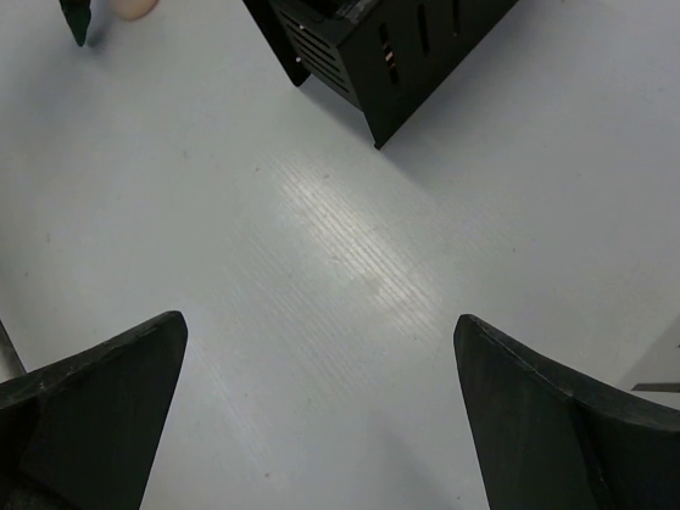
How far is the spot at pixel (x=289, y=422) from where the picture was taken? I need it in cm. Write numbers in words.
Thirty-five centimetres
Which one is more in the foreground, the spot at pixel (x=31, y=24) or the spot at pixel (x=57, y=219)?
The spot at pixel (x=57, y=219)
depth of the spot at pixel (x=499, y=113)
I need it in cm. Write numbers in words.
Thirty-seven centimetres
How far is the spot at pixel (x=662, y=183) from where the picture was taken? I need it in cm. Write numbers in words.
Thirty-two centimetres
Identify whichever of the spot at pixel (x=325, y=93) and the spot at pixel (x=631, y=233) lies farther from the camera.
The spot at pixel (x=325, y=93)
Find the distance between the spot at pixel (x=57, y=219) and the spot at pixel (x=662, y=183). I need it in cm. Write numbers in words.
Fifty-one centimetres
